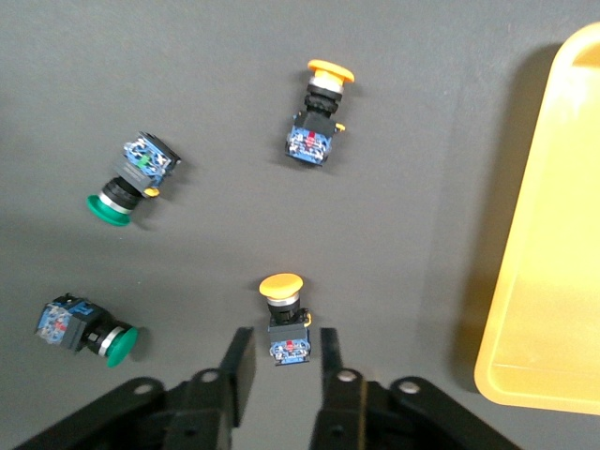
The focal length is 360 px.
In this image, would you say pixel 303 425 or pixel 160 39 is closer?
pixel 160 39

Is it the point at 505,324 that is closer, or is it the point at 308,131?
the point at 308,131

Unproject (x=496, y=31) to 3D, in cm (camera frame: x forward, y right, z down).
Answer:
(30.2, 16.3, -16.4)

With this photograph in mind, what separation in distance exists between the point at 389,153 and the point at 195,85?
0.179m

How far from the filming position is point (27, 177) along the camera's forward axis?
32.6 centimetres

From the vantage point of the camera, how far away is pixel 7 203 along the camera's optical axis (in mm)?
331

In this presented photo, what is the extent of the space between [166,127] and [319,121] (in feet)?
0.447

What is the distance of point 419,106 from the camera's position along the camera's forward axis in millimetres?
315

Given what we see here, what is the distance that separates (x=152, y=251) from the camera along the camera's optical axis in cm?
34.1

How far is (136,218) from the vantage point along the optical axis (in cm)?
33.5

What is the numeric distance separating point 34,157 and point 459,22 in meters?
0.389

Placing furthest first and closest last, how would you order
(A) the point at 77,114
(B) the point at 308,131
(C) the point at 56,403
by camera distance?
1. (C) the point at 56,403
2. (A) the point at 77,114
3. (B) the point at 308,131

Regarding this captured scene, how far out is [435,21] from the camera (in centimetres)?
30.1

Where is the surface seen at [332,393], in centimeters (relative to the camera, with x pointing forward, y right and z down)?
(10.8, 0.9, 5.0)

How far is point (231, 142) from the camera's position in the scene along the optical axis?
32.2cm

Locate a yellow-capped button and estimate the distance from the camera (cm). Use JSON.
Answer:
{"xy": [284, 314], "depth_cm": 32.0}

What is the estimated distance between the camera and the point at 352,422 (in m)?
0.088

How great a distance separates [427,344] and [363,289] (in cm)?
8.9
